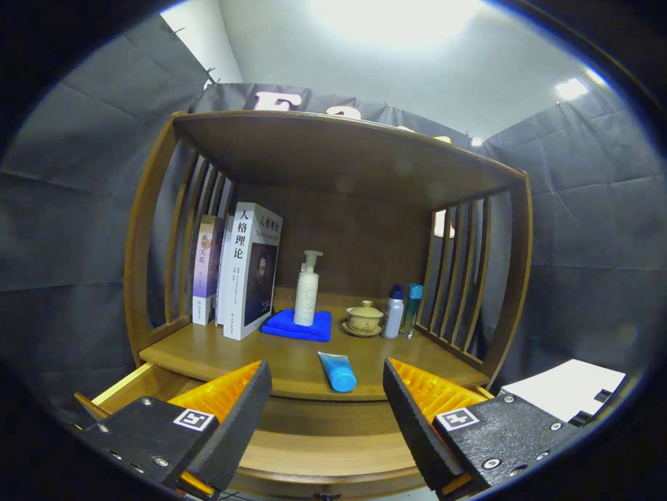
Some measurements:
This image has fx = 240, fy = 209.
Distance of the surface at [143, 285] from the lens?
About 0.239 m.
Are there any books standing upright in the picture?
Yes, books are standing upright on the left side of the shelf.
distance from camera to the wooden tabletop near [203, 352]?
About 0.288 m.
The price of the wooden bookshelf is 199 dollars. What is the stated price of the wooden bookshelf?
199 dollars
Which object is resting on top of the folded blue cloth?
The white pump bottle
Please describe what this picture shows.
A wooden shelf unit with slatted sides holds books and various small items, while two gripper jaws extend into view from below.
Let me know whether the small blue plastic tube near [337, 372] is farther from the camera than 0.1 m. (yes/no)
Yes.
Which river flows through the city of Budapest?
The Danube flows through the city of Budapest.
